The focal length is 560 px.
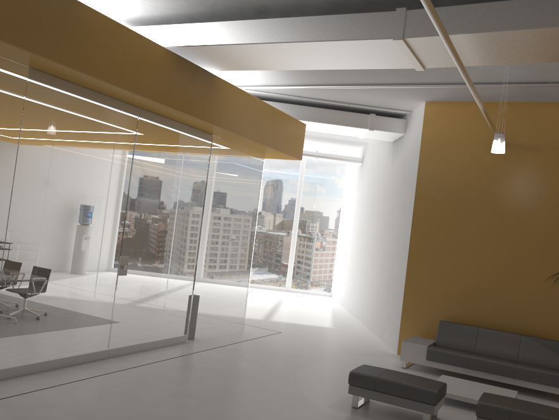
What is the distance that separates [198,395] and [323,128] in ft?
22.5

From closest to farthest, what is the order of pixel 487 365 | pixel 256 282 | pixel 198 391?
1. pixel 198 391
2. pixel 487 365
3. pixel 256 282

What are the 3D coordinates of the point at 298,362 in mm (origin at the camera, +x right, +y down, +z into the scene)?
(277, 2260, 8311)

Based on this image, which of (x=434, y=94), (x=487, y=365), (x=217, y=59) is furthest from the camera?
(x=434, y=94)

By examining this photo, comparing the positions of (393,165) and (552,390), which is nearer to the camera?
(552,390)

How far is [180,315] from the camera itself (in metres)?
8.59

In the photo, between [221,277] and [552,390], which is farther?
[221,277]

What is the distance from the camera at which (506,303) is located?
911 centimetres

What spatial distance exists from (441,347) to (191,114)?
205 inches

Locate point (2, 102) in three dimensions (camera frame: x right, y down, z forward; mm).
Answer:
(-2770, -1076, 5636)

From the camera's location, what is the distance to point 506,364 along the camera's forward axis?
8.05 metres

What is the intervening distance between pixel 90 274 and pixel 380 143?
8.38 m

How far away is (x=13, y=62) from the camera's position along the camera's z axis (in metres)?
5.70

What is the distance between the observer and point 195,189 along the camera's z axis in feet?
28.4

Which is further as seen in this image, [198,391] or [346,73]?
[346,73]

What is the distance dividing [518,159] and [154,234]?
19.5 feet

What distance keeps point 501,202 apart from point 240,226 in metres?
4.43

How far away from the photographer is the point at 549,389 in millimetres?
7807

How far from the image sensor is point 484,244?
9344 millimetres

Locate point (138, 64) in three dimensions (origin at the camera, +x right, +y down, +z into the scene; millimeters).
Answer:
(-1654, -1702, 6577)

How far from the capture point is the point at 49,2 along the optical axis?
5.43 metres

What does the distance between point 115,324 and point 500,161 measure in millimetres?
6582

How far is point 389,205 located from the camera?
38.4 ft
